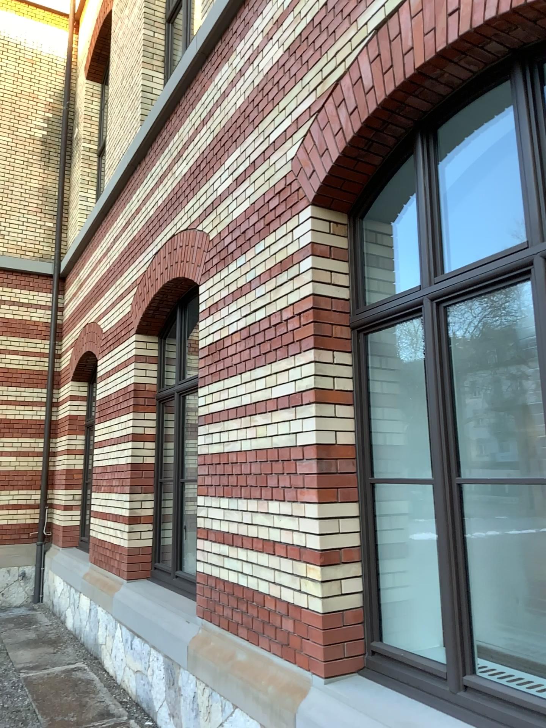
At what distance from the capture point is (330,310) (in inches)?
122

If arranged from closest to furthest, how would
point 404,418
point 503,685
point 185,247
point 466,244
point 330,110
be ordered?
point 503,685, point 330,110, point 404,418, point 466,244, point 185,247

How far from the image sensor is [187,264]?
488 centimetres

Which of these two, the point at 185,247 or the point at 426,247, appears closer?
the point at 426,247

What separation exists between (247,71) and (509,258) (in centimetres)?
257

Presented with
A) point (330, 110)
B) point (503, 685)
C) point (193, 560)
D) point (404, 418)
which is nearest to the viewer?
point (503, 685)

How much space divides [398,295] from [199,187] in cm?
234

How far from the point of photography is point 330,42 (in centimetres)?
315

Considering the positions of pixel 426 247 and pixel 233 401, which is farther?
pixel 233 401

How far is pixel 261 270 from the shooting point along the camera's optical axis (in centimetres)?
362

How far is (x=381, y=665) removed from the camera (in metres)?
2.71

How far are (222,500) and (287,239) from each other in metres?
1.71

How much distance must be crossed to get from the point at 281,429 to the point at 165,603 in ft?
7.48

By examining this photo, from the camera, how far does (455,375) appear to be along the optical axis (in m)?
2.60

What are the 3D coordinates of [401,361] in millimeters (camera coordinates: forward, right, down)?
(3420, 733, 28)

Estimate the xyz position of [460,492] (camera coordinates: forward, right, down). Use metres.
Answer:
(2.54, 0.80, 0.57)

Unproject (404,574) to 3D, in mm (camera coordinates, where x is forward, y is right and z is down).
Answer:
(3162, 693, 1146)

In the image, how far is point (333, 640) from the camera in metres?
2.76

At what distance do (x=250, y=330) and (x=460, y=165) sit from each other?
1515 millimetres

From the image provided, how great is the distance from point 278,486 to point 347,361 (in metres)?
0.79

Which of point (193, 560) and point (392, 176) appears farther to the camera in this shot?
point (193, 560)

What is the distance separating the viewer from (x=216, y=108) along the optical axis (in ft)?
15.0

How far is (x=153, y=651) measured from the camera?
4520mm
